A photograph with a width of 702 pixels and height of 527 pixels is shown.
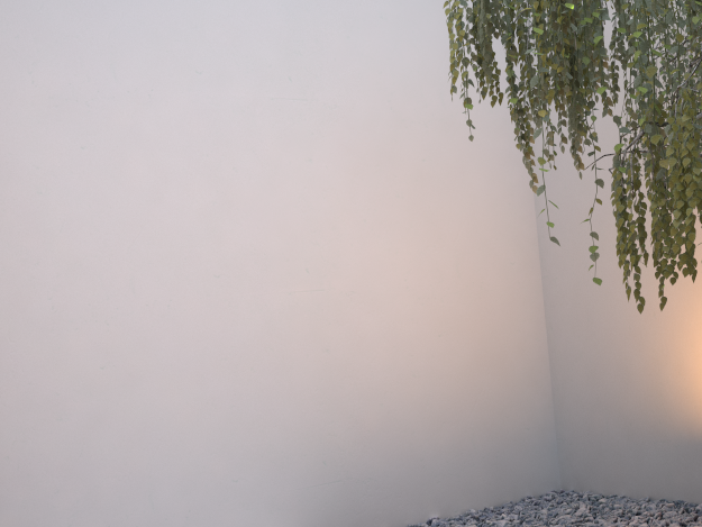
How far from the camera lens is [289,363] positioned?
434 cm

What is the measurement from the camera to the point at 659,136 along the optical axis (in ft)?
7.50

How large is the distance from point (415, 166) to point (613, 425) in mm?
1631

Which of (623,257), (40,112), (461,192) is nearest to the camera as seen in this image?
(623,257)

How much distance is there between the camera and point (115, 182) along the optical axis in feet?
13.6

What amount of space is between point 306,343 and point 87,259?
965mm

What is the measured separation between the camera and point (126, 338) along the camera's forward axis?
406 centimetres

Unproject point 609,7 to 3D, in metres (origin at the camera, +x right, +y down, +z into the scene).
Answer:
(1.21, -1.23, 4.48)

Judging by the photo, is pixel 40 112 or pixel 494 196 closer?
pixel 40 112

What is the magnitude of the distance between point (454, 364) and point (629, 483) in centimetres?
106

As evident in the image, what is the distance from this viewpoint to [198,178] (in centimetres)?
428

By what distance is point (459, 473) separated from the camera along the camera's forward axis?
15.2 ft

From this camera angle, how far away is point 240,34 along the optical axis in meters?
4.46

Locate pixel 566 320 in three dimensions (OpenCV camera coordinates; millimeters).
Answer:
(1117, 293, 4816)

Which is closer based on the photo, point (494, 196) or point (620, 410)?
point (620, 410)

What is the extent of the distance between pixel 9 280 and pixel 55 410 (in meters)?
0.52

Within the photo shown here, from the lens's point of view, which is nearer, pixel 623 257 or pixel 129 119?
pixel 623 257

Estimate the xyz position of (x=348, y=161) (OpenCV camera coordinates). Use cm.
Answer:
(-1, -48, 460)

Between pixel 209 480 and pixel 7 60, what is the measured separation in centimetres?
182

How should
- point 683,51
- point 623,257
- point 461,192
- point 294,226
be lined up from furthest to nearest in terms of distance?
point 461,192 → point 294,226 → point 623,257 → point 683,51

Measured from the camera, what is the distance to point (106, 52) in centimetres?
420

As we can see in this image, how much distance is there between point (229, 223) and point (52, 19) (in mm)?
1023

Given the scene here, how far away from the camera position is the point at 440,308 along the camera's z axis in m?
4.71
